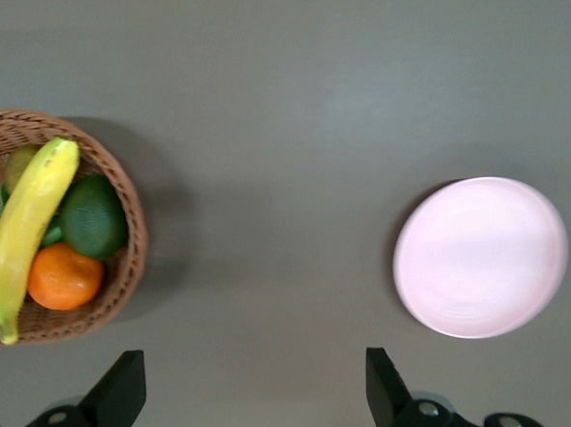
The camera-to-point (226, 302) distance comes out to 46.7cm.
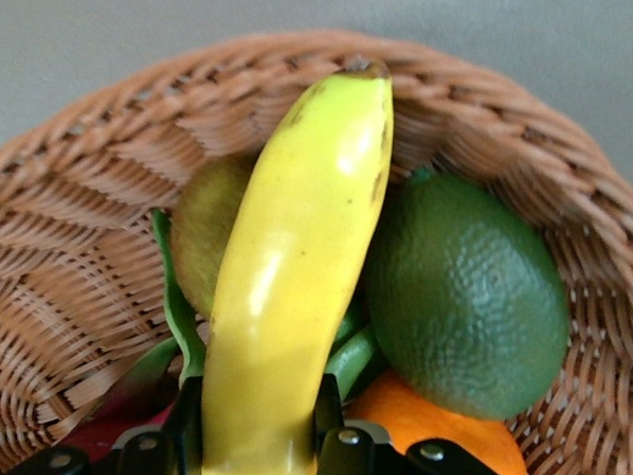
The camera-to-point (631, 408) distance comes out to 16.4cm.
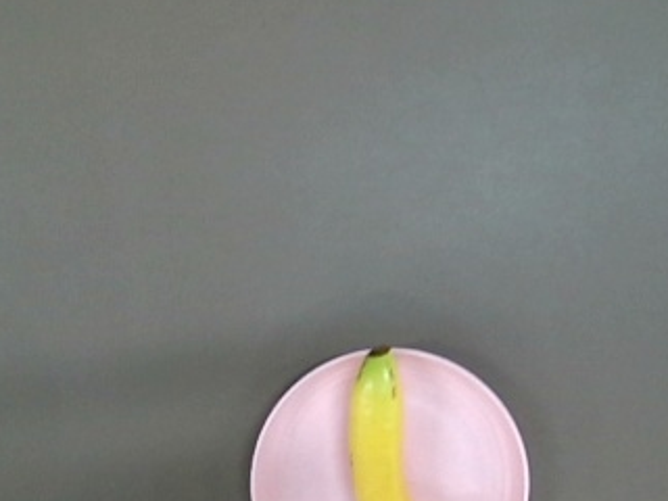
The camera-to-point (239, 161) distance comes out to 58.7cm.
